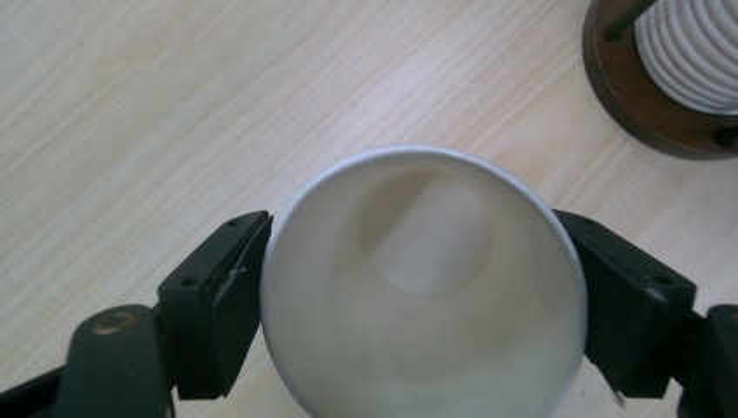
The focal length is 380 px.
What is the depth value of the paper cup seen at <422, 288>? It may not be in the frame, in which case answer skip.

The z-distance from the camera to the paper cup seen at <422, 288> is 13.4 centimeters.

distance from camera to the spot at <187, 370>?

The spot at <187, 370> has a depth from the camera of 6.8 centimeters.

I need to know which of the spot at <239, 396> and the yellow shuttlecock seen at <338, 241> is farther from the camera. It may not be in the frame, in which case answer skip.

skip

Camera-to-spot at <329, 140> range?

The spot at <329, 140> sits 17.2 centimeters from the camera.

